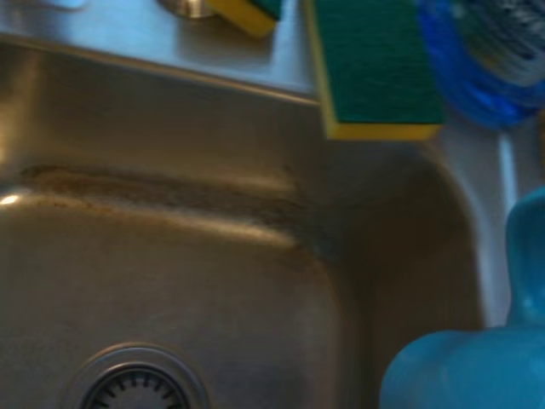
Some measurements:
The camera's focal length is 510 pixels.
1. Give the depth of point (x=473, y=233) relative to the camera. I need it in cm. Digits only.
28.9
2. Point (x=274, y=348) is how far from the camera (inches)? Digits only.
15.2
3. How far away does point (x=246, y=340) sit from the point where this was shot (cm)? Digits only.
38.4
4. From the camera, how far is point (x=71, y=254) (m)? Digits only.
0.378
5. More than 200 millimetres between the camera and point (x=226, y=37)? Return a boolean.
true
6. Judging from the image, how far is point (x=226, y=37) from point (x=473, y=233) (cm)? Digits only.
17.9
